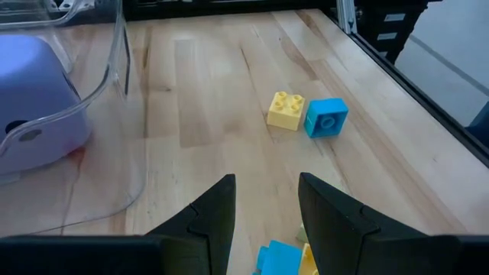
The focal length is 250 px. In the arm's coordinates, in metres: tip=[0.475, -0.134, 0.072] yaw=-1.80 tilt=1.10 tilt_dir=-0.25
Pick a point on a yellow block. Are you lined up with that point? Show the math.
Yellow block: pixel (287, 103)
Where the gripper would land if lowered vertically: (257, 251)
Error right in the picture ≈ 0.034 m
Error up in the picture ≈ 0.137 m
Picture right, in the arm's axes = (cos(yaw), sin(yaw)) = (cos(-1.80), sin(-1.80)) = (-0.227, -0.974)
Picture up, in the arm's axes = (-sin(yaw), cos(yaw)) = (0.974, -0.227)
Move = error right × picture right + error up × picture up = 0.034 × (-0.227, -0.974) + 0.137 × (0.974, -0.227) = (0.126, -0.064) m
Goal = tip + move = (0.475, -0.134) + (0.126, -0.064) = (0.601, -0.198) m
Distance to move = √(0.126² + (-0.064)²) = 0.141 m
Lined up (within 0.02 m)? 0.141 ≥ 0.02, so no
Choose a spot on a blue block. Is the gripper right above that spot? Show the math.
Blue block: pixel (326, 114)
Where the gripper would land if lowered vertically: (257, 251)
Error right in the picture ≈ 0.065 m
Error up in the picture ≈ 0.110 m
Picture right, in the arm's axes = (cos(yaw), sin(yaw)) = (cos(-1.80), sin(-1.80)) = (-0.227, -0.974)
Picture up, in the arm's axes = (-sin(yaw), cos(yaw)) = (0.974, -0.227)
Move = error right × picture right + error up × picture up = 0.065 × (-0.227, -0.974) + 0.110 × (0.974, -0.227) = (0.092, -0.088) m
Goal = tip + move = (0.475, -0.134) + (0.092, -0.088) = (0.567, -0.222) m
Distance to move = √(0.092² + (-0.088)²) = 0.127 m
Lined up (within 0.02 m)? 0.127 ≥ 0.02, so no
